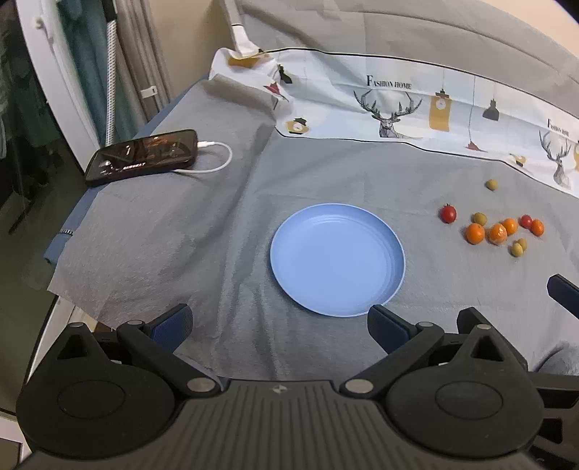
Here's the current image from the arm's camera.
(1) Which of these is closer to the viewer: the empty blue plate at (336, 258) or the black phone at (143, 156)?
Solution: The black phone
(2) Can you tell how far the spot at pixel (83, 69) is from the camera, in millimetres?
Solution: ~548 mm
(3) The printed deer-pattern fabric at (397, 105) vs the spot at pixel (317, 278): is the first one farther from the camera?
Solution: Yep
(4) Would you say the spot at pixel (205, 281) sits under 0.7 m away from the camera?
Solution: Yep
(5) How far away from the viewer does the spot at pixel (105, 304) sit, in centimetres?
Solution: ~21.0 cm
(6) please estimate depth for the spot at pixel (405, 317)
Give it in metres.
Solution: ~0.334 m
